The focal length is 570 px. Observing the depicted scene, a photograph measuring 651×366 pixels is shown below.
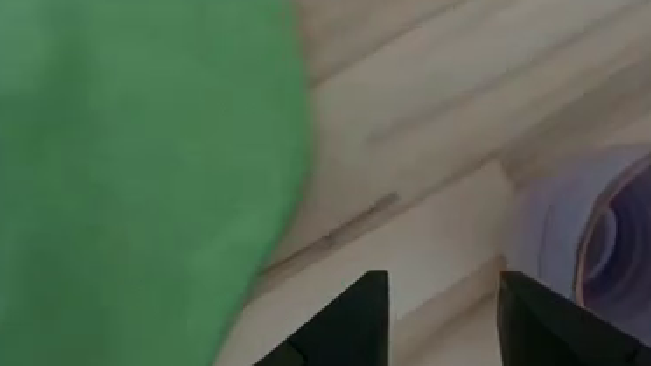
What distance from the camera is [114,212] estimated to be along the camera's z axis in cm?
25.6

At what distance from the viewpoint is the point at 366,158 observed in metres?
0.266

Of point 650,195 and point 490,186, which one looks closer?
point 650,195

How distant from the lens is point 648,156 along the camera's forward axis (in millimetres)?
165

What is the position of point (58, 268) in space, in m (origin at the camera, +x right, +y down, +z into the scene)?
(-0.104, 0.034, 0.237)

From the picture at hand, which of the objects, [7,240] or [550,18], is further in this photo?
[550,18]

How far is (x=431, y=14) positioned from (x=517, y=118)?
0.064 metres

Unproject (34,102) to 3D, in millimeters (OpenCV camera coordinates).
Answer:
(-115, -32, 243)

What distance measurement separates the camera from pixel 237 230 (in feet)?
0.844

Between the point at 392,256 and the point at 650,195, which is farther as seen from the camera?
the point at 392,256

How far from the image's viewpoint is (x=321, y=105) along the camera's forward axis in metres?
0.264

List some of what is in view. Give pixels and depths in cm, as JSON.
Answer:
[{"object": "cloth", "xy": [49, 149], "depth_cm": 24.7}]

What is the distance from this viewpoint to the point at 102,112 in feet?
0.835

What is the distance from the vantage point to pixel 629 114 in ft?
0.879

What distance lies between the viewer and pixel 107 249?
0.255m

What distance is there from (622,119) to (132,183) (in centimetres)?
23.3

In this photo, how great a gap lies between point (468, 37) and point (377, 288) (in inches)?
7.86

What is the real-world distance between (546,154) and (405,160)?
7.1 centimetres
